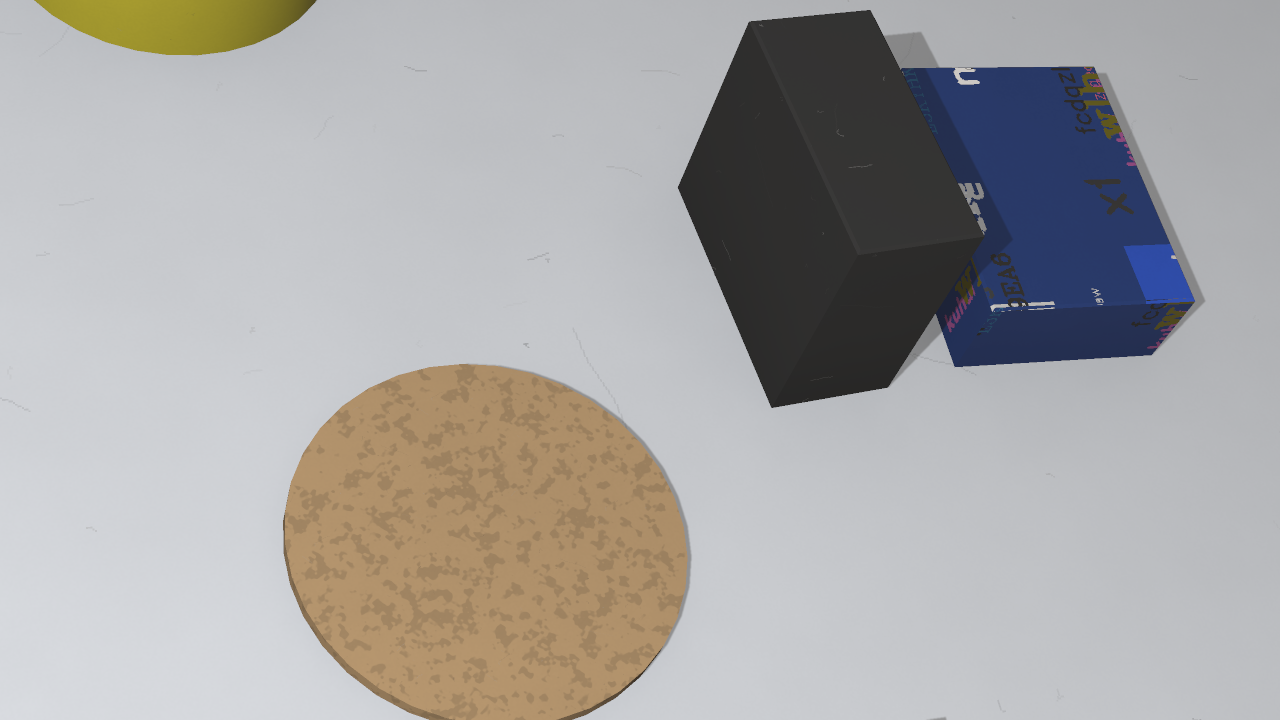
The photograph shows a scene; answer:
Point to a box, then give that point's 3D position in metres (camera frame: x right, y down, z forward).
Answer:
[1049,220], at (0.119, -0.041, 0.609)

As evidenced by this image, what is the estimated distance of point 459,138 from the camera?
0.609m

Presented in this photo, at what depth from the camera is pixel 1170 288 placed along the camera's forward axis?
0.606 meters

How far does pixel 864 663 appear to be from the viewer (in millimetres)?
546

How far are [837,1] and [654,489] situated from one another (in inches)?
8.14

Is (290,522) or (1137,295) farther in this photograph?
(1137,295)

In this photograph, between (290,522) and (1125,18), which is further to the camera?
(1125,18)

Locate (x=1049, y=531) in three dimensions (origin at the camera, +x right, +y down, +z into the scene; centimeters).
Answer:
(11.5, 4.8, 58.4)

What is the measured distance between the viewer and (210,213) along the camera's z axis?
0.573m

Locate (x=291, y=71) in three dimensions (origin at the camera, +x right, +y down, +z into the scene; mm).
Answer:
(-101, -84, 607)

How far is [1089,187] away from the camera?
0.620 m

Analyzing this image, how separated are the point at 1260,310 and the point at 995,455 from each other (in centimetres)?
11.7

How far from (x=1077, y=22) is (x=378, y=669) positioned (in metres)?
0.346

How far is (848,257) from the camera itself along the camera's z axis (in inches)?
20.83

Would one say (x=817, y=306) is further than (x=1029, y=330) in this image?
No

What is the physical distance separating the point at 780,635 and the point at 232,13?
0.233m

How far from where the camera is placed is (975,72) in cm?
63.5

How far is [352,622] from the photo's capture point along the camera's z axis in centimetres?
51.1
